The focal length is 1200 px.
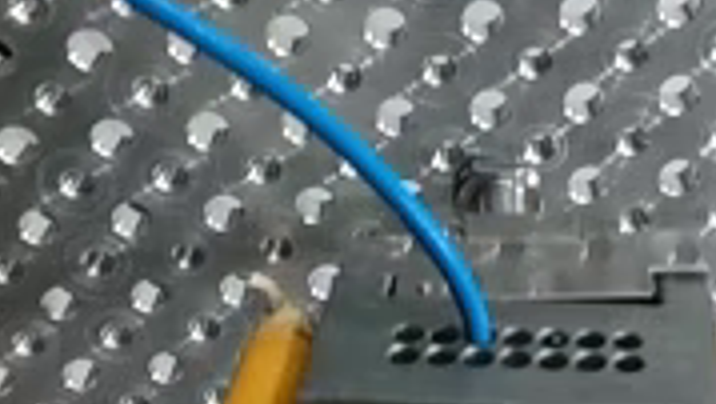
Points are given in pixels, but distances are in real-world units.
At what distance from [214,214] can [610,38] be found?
0.305 ft

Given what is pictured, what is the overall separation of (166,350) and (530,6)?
115 millimetres

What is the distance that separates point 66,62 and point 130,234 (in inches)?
1.60

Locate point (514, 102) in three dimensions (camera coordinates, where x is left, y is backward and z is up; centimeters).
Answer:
(-3.2, -24.5, 2.1)

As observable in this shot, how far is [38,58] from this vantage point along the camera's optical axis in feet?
0.816

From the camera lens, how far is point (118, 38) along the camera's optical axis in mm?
245

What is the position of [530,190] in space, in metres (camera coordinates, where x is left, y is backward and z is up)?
(-0.036, -0.252, 0.003)

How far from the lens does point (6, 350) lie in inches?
11.17

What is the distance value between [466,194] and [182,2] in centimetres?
6.9

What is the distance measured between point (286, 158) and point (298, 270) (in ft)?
0.091

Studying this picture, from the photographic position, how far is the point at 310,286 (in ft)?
0.888

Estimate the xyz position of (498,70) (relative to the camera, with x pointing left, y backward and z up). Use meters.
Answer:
(-0.028, -0.242, 0.027)

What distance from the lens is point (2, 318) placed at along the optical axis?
279 mm

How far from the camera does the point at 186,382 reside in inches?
11.19

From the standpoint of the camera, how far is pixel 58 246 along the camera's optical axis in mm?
270

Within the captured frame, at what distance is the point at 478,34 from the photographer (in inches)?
9.45

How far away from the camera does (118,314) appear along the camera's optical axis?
27.7 cm
